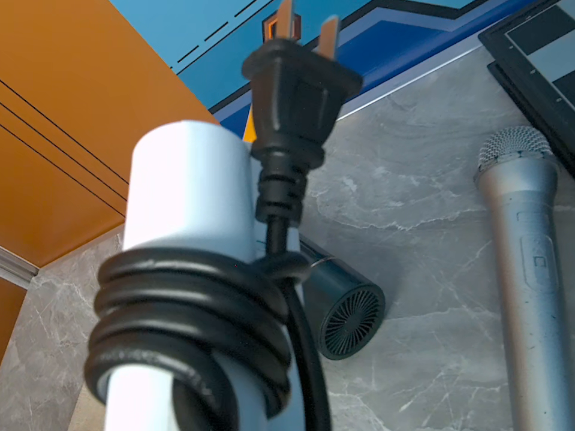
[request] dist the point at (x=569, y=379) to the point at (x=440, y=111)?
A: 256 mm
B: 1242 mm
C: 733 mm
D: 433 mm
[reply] A
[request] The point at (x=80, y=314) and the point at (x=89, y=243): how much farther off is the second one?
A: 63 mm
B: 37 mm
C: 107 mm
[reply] C
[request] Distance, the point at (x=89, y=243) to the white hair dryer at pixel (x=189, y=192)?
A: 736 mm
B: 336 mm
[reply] A
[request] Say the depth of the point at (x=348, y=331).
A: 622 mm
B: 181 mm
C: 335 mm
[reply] C
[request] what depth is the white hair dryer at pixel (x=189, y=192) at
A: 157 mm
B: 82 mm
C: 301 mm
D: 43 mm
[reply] B
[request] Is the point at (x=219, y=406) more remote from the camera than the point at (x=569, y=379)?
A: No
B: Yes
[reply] A
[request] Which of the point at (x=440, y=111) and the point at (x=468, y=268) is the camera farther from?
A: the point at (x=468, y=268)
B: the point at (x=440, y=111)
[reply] B
